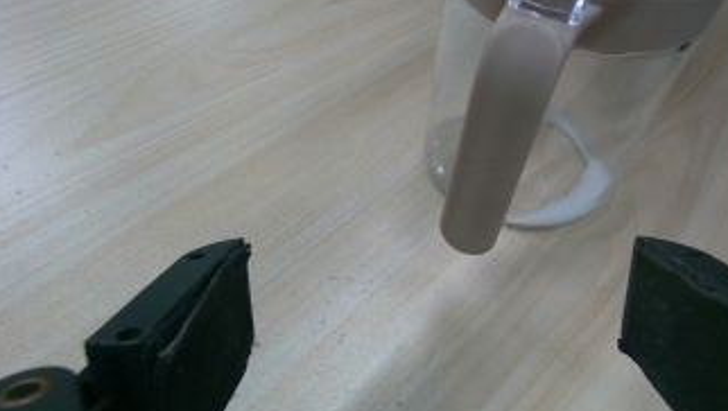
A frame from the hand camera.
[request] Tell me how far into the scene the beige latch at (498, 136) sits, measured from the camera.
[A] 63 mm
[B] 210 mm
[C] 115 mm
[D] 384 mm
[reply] C
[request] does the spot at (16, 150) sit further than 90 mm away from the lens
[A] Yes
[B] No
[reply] A
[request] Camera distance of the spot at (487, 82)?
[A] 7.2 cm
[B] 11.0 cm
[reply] B
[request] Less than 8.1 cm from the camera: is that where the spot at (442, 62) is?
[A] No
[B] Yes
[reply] A
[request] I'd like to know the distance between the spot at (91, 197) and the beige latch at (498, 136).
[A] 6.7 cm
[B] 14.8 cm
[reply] B
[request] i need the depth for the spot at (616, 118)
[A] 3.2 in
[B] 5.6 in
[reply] B
